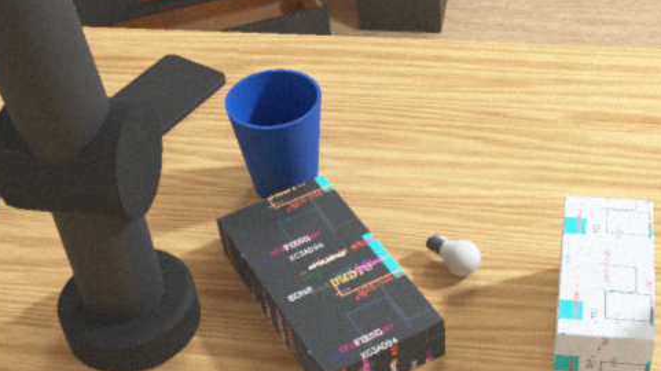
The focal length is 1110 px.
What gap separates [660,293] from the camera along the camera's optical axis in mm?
800

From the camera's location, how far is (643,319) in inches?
27.17

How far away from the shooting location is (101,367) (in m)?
0.785

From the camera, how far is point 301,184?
0.867 meters

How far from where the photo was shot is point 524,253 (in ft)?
2.763

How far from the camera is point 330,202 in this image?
84.9 cm

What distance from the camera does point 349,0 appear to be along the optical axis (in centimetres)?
268.8

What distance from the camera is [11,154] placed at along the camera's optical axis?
2.248ft

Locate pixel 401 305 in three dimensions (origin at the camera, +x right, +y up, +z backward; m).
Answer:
(0.049, -0.083, -0.764)

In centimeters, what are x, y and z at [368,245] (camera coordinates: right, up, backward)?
(2.8, -4.4, -81.1)
